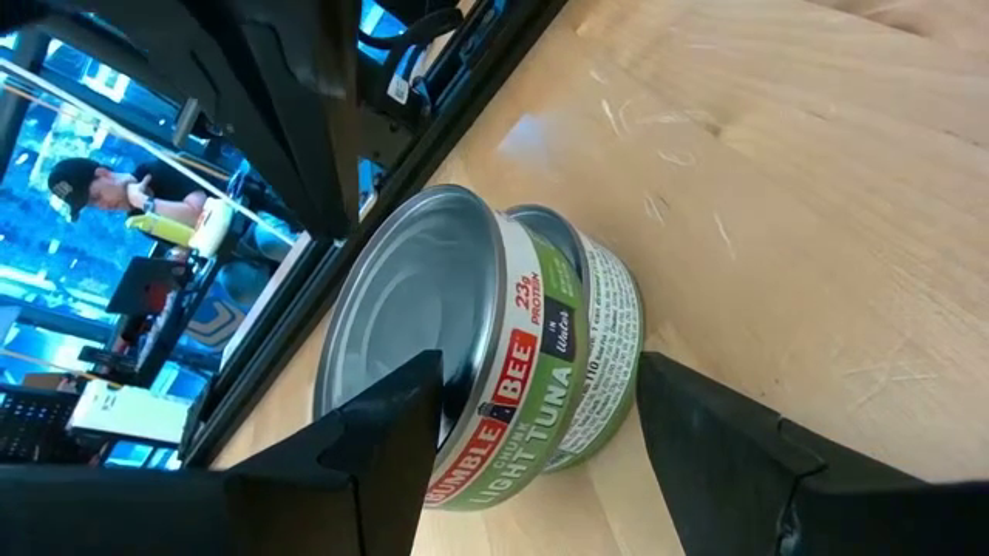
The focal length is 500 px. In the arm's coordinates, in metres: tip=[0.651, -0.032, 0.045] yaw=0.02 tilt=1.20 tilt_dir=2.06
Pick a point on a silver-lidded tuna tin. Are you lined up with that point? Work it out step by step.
Silver-lidded tuna tin: at (481, 348)
Going straight down, the gripper lands at: (545, 370)
Gap right in the image: about -0.001 m
Gap up in the image: about 0.000 m
Image right, in the arm's axes = (cos(yaw), sin(yaw)) = (cos(0.02), sin(0.02)) = (1.000, 0.020)
Image up, in the arm's axes = (-sin(yaw), cos(yaw)) = (-0.020, 1.000)
Move = gap right * image right + gap up * image up = -0.001 * (1.000, 0.020) + 0.000 * (-0.020, 1.000) = (-0.001, 0.000) m
Goal = tip + move = (0.651, -0.032) + (-0.001, 0.000) = (0.650, -0.032) m
Distance to move = sqrt((-0.001)^2 + 0.000^2) = 0.001 m
Lined up (within 0.02 m)? 0.001 < 0.02, so yes
